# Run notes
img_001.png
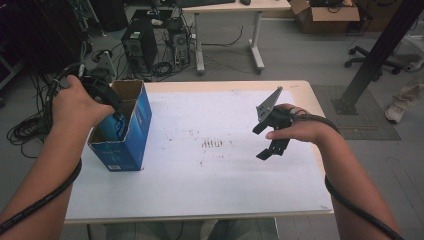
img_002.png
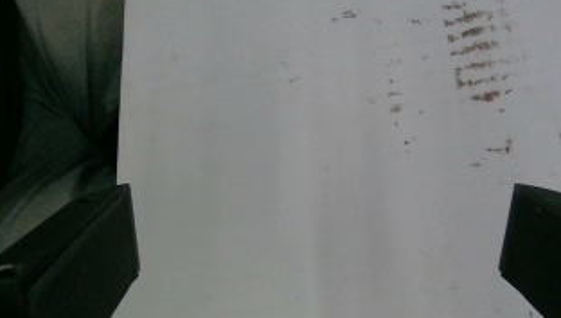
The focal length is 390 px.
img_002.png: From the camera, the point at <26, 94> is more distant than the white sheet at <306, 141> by 0.159 meters.
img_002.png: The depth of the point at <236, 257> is 0.231 meters.
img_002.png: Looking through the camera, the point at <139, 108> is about 0.268 meters away.
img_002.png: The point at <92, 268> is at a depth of 0.072 meters.
